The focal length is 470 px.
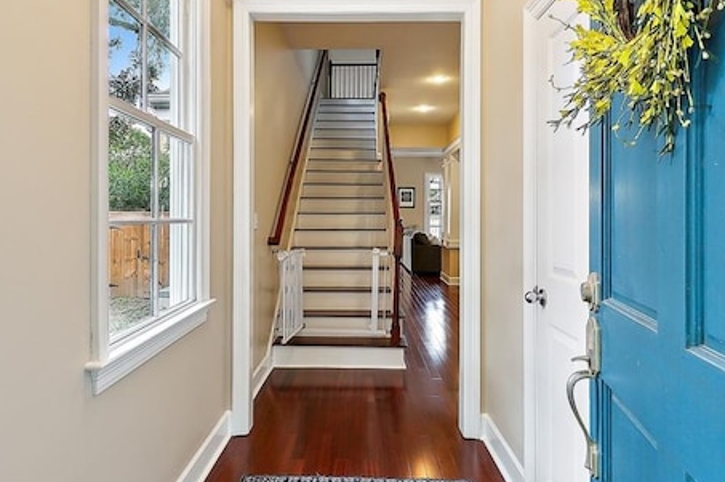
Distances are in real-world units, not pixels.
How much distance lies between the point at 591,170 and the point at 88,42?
1370 millimetres

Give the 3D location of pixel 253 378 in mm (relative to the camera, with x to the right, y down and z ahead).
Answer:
(-736, 919, 3137)

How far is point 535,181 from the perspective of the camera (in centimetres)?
192

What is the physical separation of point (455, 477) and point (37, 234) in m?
2.03

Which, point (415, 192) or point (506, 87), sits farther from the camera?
point (415, 192)

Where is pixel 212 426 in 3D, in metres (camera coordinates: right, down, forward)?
(-0.77, 0.94, 2.38)

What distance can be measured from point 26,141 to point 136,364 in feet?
2.65

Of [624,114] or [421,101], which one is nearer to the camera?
[624,114]

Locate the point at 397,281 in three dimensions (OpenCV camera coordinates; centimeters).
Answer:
(28, 33, 389)

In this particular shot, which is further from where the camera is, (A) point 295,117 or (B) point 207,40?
(A) point 295,117

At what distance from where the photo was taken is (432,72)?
6.09 m

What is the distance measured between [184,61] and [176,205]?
69 cm

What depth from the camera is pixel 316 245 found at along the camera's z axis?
4.99m

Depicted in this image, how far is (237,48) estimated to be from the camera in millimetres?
2580

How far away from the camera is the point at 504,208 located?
7.57ft

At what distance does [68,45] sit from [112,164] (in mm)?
423

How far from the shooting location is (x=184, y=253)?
7.13 feet

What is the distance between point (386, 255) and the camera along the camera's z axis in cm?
416

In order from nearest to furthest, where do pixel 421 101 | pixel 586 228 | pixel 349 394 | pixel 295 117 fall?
pixel 586 228 → pixel 349 394 → pixel 295 117 → pixel 421 101

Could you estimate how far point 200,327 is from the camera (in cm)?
223

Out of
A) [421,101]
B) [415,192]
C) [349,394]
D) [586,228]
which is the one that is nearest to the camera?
[586,228]

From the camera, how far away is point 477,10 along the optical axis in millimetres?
2572

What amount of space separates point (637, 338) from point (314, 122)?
6195 millimetres
